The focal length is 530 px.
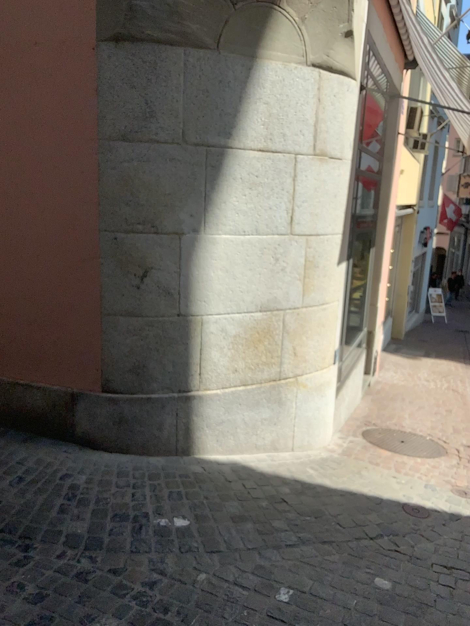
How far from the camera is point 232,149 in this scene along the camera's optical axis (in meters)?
3.15

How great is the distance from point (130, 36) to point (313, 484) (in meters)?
2.84

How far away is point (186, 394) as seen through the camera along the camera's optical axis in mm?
3385

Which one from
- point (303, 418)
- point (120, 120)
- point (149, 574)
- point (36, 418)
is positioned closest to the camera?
point (149, 574)

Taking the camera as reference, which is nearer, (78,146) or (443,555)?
(443,555)

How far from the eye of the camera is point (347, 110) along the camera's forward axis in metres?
3.55

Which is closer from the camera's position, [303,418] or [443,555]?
[443,555]

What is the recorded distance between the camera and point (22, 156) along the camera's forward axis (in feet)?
10.3

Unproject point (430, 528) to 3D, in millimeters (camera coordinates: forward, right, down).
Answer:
(3027, 1118, 1247)

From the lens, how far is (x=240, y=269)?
334 centimetres

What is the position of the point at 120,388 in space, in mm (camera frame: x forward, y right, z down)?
(3307, -728, 487)

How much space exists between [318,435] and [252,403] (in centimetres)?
74

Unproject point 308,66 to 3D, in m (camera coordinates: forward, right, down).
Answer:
(3.27, 0.45, -1.52)

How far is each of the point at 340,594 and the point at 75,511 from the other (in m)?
1.40

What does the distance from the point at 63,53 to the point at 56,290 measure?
1362 millimetres

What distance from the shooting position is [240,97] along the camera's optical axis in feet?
10.2

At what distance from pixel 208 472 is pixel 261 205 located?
170 cm

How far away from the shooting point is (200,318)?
10.9 feet

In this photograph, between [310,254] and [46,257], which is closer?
[46,257]

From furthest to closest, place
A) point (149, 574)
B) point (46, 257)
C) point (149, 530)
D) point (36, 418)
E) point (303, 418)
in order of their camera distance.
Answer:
point (303, 418) > point (36, 418) > point (46, 257) > point (149, 530) > point (149, 574)

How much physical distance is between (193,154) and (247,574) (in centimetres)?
224

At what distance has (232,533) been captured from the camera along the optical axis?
272cm

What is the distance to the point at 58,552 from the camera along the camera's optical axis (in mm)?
2490
